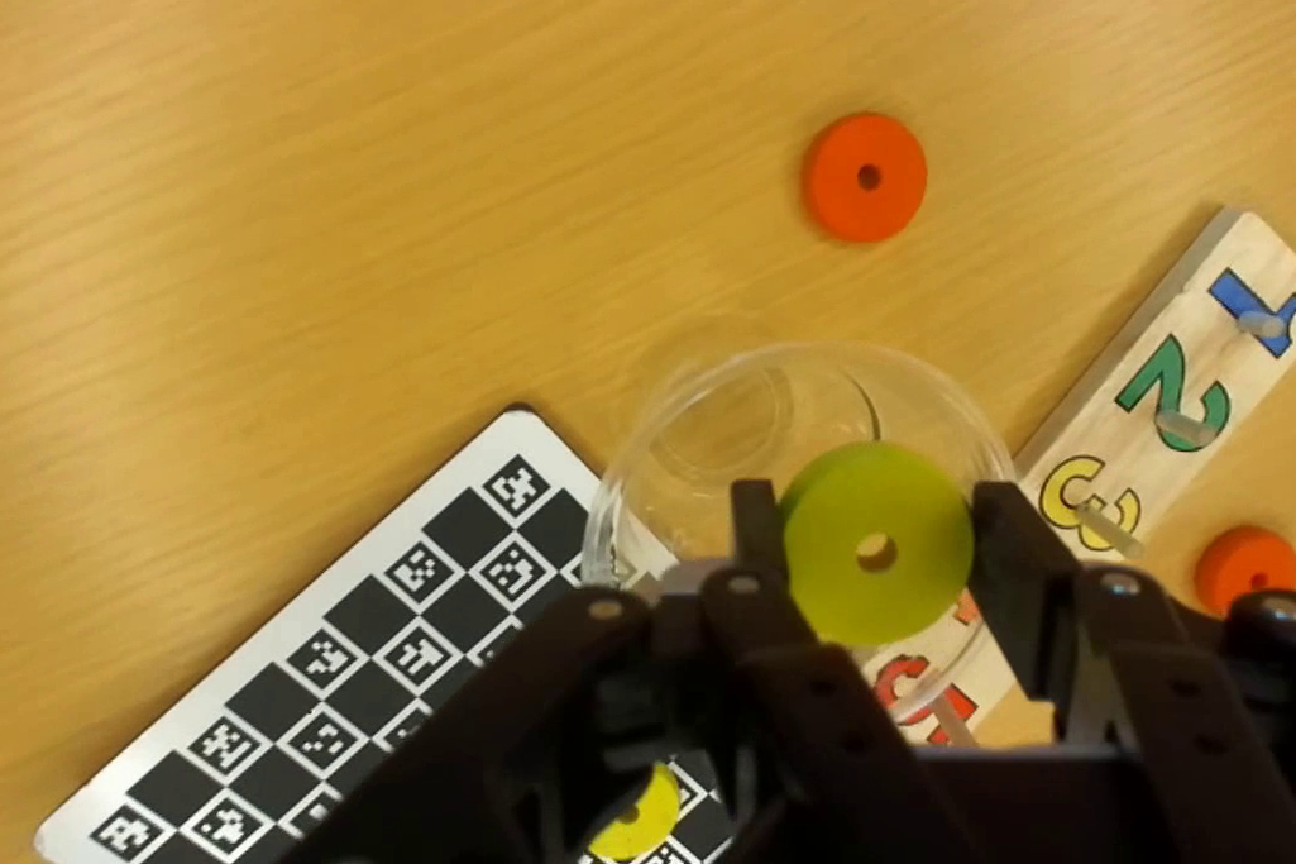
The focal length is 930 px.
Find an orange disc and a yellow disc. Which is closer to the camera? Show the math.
Orange disc: at (865, 177), depth: about 27.8 cm
Yellow disc: at (876, 598), depth: about 16.7 cm
Depths: 16.7 < 27.8
Closer: yellow disc
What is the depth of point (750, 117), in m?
0.272
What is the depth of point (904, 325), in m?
0.300
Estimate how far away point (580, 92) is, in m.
0.262
